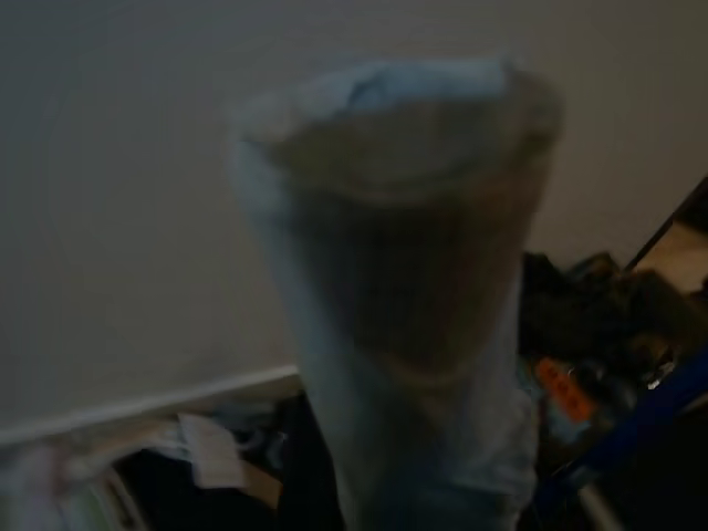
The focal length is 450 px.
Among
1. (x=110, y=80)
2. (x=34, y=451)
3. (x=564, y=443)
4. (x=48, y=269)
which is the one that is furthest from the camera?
(x=564, y=443)

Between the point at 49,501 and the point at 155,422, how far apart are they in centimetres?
11.5

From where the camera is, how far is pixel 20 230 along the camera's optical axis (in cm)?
29.7

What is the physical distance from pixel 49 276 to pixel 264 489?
34.0 cm

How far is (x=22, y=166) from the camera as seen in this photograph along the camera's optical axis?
267mm

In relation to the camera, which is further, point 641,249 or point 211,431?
point 641,249

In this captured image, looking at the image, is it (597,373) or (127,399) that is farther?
(597,373)

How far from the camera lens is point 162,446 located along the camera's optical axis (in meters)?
0.506

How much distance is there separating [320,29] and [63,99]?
15.1 centimetres

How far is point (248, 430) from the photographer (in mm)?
566

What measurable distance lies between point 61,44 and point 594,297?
0.639m

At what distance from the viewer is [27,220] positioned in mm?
294

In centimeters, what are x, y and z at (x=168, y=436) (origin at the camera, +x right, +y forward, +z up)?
(-21.1, 51.1, -19.4)

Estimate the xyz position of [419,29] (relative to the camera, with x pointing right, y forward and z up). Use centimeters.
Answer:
(4.3, 29.3, 15.5)

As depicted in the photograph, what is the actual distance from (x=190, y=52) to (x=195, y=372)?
35.3 centimetres

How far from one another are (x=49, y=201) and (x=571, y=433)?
596 mm

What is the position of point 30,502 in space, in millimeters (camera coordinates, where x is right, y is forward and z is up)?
(-315, 440, -231)

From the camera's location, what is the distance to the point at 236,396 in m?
0.554

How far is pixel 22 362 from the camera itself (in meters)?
0.390

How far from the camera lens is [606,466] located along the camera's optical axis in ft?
0.872

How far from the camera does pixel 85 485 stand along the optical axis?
0.465m

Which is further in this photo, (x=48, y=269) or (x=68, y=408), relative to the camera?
(x=68, y=408)

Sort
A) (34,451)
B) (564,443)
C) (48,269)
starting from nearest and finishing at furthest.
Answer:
(48,269), (34,451), (564,443)
